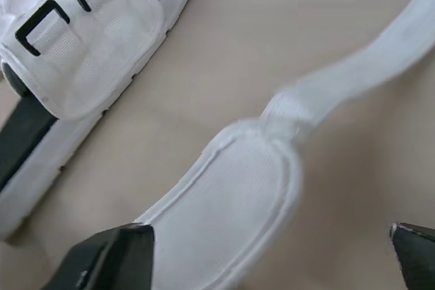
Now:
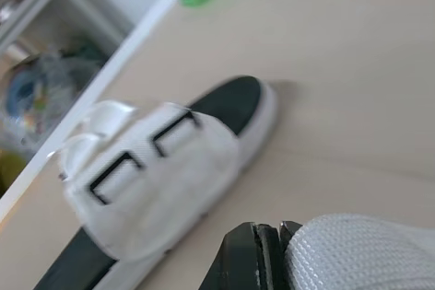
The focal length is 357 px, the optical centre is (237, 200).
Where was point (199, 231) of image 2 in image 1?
[132, 90]
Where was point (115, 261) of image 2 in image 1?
[55, 118]
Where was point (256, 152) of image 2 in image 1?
[180, 16]
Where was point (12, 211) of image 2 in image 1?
out of view
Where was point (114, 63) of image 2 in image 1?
out of view
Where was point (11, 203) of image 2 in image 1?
out of view
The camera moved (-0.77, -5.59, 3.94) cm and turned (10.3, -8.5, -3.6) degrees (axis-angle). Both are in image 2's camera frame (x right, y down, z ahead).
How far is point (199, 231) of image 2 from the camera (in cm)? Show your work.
Same point in image 1: (132, 90)
Lens distortion: small
Without the rotation = (132, 90) rotated by (-10.3, 8.5, 3.6) degrees = (195, 155)
Shift in y = 155 - 231 = -76 px
Pixels from centre = 155 - 200 = -45 px
Depth = (focal length * move down - pixels from centre * move ahead) / shift = (357 * (-5.59) - (-45) * 3.94) / (-76) = (-1995.63 - (-177.3)) / (-76) = -1818.33 / (-76) = 23.9 cm
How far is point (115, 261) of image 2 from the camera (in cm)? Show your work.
Same point in image 1: (55, 118)
Lens distortion: small
Without the rotation = (55, 118) rotated by (-10.3, 8.5, 3.6) degrees = (124, 178)
Shift in y = 178 - 261 = -83 px
Pixels from centre = 178 - 200 = -22 px
Depth = (focal length * move down - pixels from centre * move ahead) / shift = (357 * (-5.59) - (-22) * 3.94) / (-83) = (-1995.63 - (-86.68)) / (-83) = -1908.95 / (-83) = 23.0 cm
